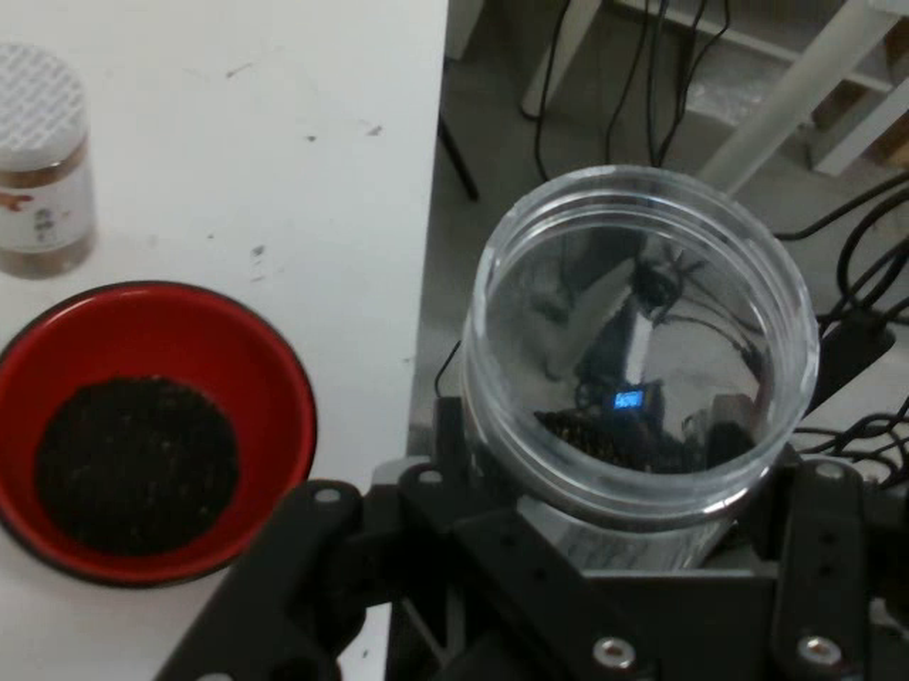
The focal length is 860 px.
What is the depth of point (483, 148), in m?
1.346
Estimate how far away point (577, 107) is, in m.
1.418
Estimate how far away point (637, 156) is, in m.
1.413
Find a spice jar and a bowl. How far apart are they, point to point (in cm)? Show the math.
Spice jar: at (43, 186), depth ≈ 41.5 cm
Bowl: at (286, 385), depth ≈ 44.7 cm
Difference in the image plane ≈ 14.6 cm
Depth difference = 44.7 - 41.5 = 3.2 cm
Total distance = √(difference in the image plane² + depth difference²) = √(14.6² + 3.2²) = 14.9 cm
